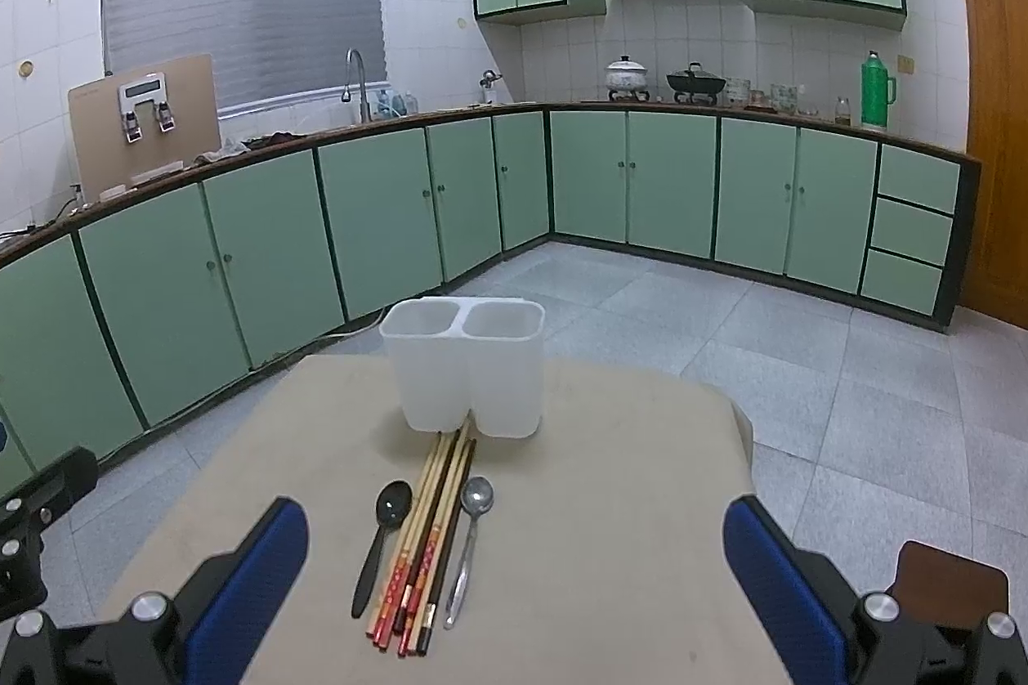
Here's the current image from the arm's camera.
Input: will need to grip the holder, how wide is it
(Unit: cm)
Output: I'd say 14.7 centimeters.
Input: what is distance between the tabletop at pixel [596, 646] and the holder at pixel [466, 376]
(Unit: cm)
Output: About 27.3 centimeters apart.
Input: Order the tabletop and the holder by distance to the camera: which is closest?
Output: The nearer one is the tabletop.
